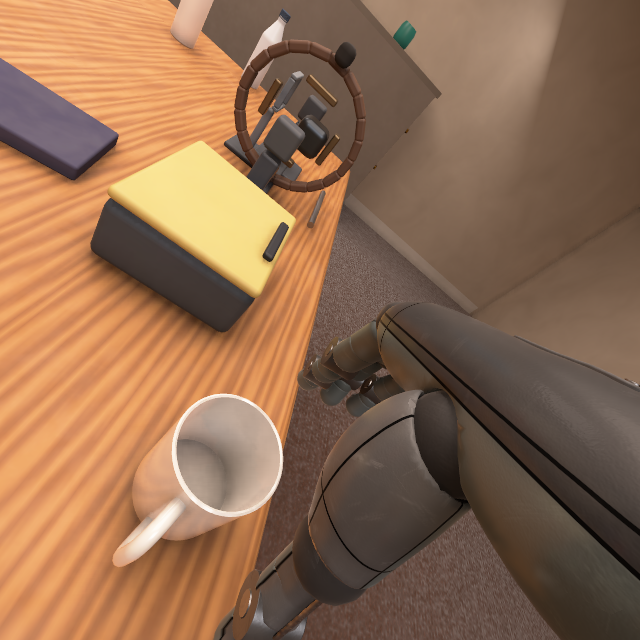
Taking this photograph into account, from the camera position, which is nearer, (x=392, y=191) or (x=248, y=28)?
(x=248, y=28)

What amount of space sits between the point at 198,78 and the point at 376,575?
1.089 metres

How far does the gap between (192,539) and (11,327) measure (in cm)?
23.9

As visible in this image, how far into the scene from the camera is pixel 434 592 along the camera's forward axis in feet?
4.699

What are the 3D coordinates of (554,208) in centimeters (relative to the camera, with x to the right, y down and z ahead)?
(225.4, -107.2, 328.1)

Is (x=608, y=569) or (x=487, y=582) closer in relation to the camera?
(x=608, y=569)

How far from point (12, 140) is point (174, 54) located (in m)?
0.663

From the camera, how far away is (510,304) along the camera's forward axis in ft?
12.355

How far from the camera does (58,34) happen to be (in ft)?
1.933

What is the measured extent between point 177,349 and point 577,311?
364.7 cm

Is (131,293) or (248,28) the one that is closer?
(131,293)

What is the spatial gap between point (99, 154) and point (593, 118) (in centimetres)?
375.4

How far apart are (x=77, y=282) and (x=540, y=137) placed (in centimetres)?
370.1

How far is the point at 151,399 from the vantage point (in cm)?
33.5

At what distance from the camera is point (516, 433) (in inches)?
2.52

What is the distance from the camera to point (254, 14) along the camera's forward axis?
7.271 feet

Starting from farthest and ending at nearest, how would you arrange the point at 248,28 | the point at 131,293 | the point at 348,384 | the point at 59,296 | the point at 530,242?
the point at 530,242 > the point at 248,28 > the point at 131,293 > the point at 59,296 > the point at 348,384

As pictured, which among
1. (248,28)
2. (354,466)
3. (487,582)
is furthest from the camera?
(248,28)

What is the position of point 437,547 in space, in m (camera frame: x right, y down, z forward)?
(0.548, 1.060, 1.591)

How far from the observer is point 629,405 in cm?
6.1

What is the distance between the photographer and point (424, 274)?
390.6cm

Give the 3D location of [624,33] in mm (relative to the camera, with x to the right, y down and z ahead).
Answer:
(2214, -2084, 2483)

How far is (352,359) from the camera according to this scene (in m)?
0.173
